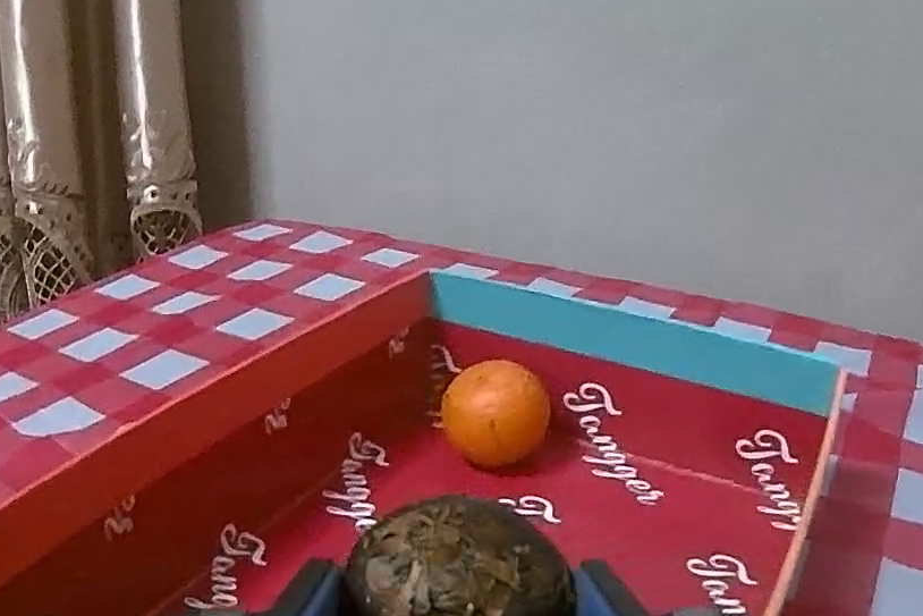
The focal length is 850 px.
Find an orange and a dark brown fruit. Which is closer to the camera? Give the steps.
Orange: pixel (494, 412), depth ≈ 28.9 cm
Dark brown fruit: pixel (460, 593), depth ≈ 11.9 cm
Comparison: 11.9 < 28.9
Closer to the camera: dark brown fruit
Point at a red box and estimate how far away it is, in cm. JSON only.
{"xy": [163, 470], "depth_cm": 22.8}
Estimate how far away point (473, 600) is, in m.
0.12
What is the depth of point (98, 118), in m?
0.60
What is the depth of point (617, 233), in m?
0.53
